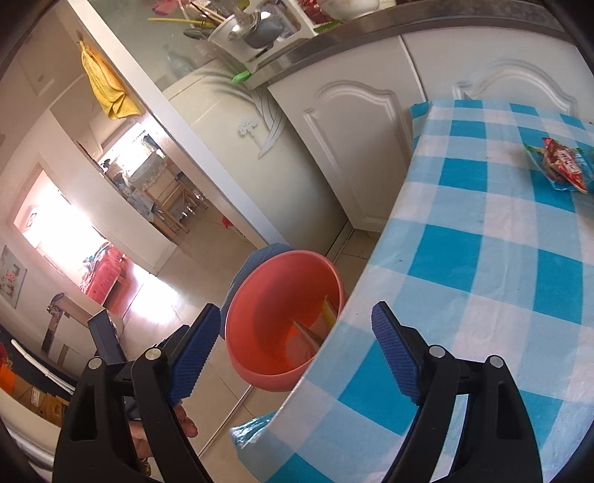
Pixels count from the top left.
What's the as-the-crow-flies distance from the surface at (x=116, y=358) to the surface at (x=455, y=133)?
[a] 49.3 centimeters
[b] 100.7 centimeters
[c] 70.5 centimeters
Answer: [a] 49.3 centimeters
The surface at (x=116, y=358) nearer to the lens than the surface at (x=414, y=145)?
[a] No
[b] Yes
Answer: [b] Yes
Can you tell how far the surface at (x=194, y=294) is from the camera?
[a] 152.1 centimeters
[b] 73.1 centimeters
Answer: [a] 152.1 centimeters
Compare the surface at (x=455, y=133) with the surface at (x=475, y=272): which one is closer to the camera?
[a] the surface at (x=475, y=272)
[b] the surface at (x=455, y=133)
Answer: [a] the surface at (x=475, y=272)
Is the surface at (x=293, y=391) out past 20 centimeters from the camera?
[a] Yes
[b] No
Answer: [b] No
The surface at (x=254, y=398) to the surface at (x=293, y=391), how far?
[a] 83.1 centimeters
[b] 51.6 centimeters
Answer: [a] 83.1 centimeters
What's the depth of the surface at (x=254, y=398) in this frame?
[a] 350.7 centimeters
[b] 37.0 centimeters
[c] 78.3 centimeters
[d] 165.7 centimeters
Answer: [c] 78.3 centimeters
